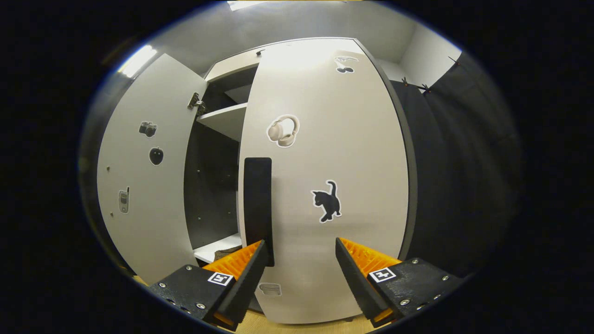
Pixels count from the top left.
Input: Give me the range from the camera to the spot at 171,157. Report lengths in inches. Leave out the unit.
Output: 10.1
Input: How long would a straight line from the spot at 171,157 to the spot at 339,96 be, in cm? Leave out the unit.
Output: 38.7
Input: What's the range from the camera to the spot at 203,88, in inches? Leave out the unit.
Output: 12.4
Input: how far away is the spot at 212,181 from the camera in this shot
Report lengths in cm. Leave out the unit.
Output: 43.1
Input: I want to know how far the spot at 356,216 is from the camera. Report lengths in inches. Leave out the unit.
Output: 7.1
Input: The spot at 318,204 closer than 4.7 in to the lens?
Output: no
